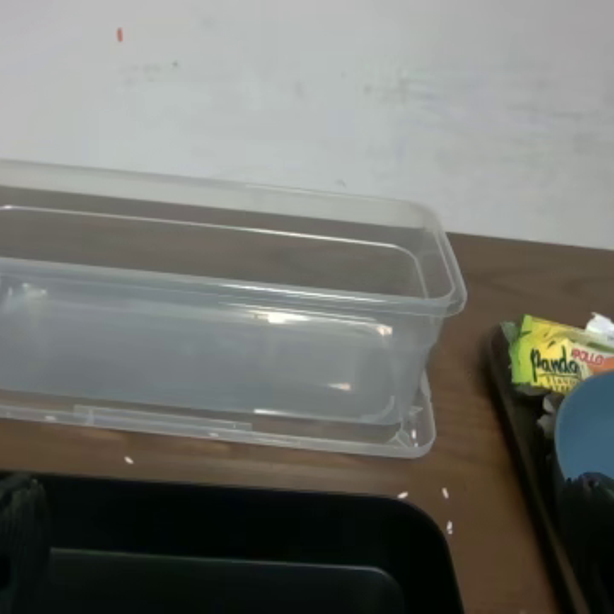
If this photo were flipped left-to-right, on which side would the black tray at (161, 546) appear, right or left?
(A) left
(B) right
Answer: (B)
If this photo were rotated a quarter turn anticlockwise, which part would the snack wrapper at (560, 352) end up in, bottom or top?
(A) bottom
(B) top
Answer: (B)
